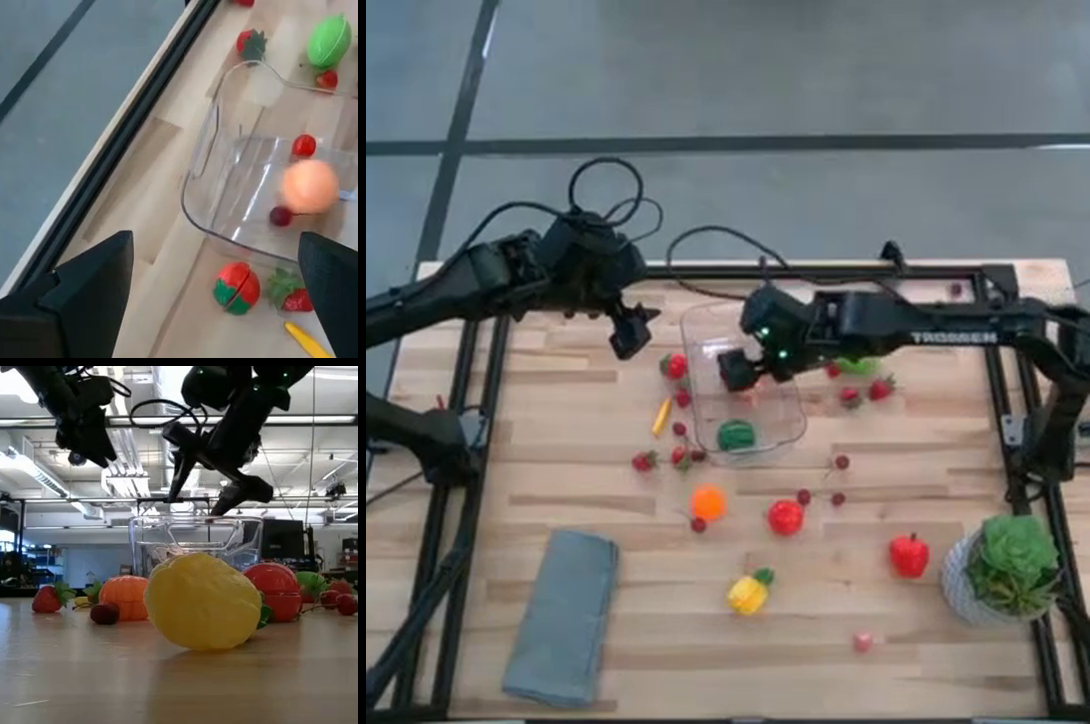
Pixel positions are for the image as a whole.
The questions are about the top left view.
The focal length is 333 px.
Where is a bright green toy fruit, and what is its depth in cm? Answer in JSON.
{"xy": [330, 39], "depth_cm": 38.8}
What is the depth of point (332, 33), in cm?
39.0
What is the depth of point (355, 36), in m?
0.43
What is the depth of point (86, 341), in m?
0.07
